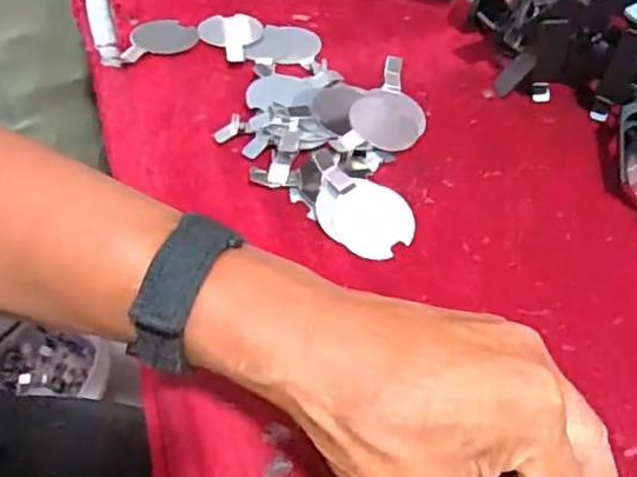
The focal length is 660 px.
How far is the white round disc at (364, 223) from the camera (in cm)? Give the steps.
Endpoints: (314, 218), (414, 218)
True size ≈ 7.0 cm
Size in pixels = 414 - 314 = 100 px
Depth = focal length × true size / size in pixels = 660 × 7.0 / 100 = 46.2 cm
